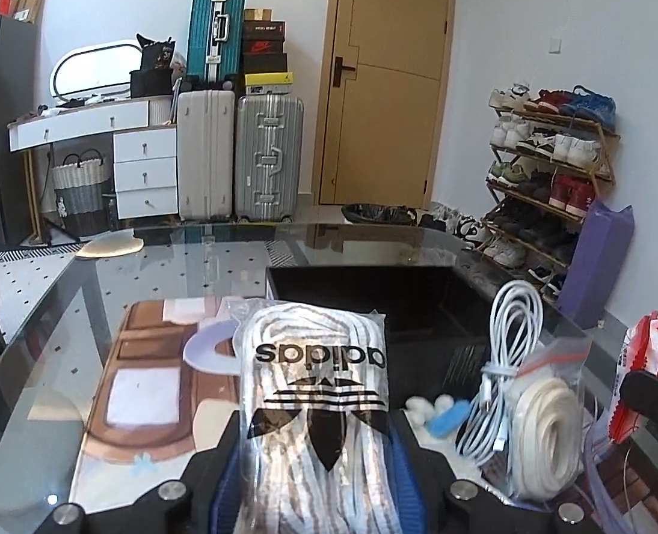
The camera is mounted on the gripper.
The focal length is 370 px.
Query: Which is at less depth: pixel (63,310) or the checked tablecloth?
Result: No checked tablecloth in view.
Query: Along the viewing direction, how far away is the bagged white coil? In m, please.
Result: Approximately 0.174m.
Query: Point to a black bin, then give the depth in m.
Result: (358,298), 0.322m
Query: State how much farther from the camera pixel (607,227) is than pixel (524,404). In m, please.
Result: Approximately 0.973m.
